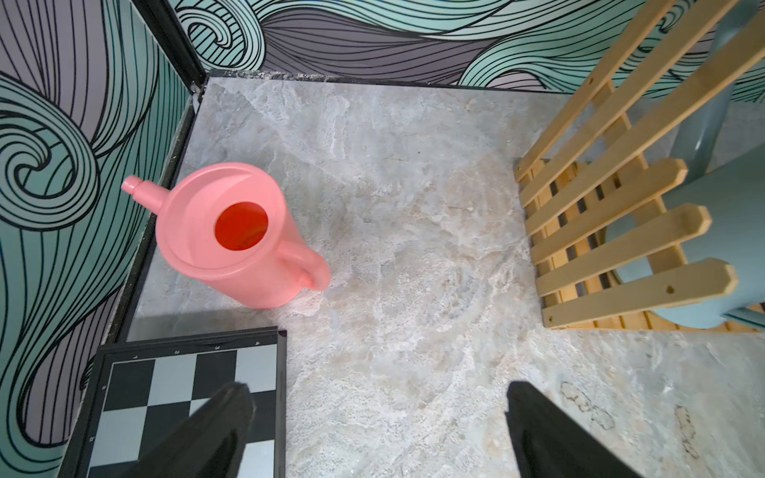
Q: When the gripper slides sideways to push the pink handle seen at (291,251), which side of the gripper trails, left or right, from the camera's view?
A: right
Q: To blur out the part of the chessboard seen at (157,377) for privacy, which half of the image should I blur, right or left?
A: left
